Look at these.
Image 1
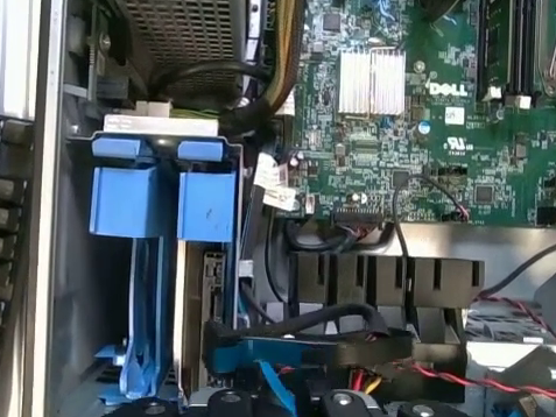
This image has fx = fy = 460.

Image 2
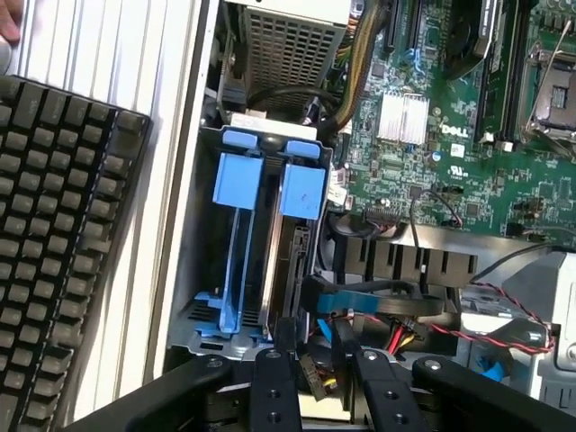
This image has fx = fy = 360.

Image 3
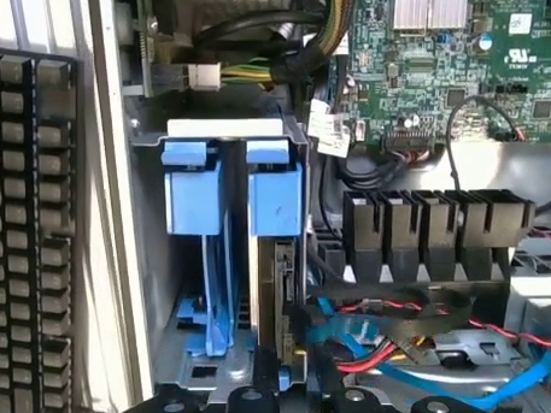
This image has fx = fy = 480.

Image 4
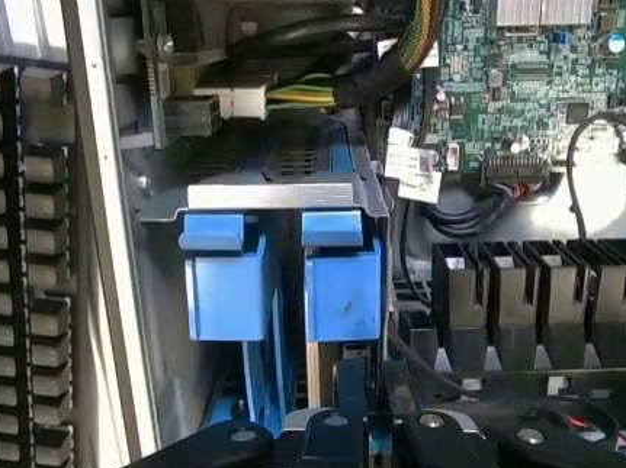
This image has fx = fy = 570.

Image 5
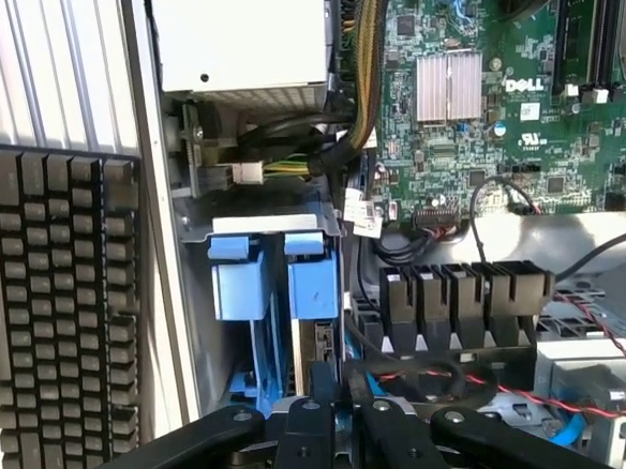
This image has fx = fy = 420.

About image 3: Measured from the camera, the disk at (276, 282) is 20.9 cm away.
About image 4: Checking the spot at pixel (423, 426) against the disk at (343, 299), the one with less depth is the spot at pixel (423, 426).
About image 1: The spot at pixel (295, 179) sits 31.9 cm from the camera.
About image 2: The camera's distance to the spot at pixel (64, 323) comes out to 29.3 cm.
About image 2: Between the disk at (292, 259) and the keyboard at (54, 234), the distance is 22.7 cm.
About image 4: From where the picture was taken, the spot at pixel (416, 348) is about 23.7 cm away.
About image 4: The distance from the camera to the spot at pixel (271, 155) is 20.6 cm.
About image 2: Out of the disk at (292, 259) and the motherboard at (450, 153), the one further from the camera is the motherboard.
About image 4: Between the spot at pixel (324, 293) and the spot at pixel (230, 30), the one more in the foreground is the spot at pixel (324, 293).
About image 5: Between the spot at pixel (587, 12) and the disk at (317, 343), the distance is 26.6 cm.
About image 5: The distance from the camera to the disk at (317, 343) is 19.8 cm.
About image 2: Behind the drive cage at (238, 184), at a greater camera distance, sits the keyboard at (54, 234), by 11.6 cm.
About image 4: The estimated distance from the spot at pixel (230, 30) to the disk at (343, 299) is 11.3 cm.
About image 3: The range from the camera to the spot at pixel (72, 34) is 32.2 cm.
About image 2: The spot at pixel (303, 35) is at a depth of 19.1 cm.
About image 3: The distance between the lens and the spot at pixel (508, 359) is 27.0 cm.
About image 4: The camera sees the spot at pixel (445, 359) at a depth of 23.9 cm.
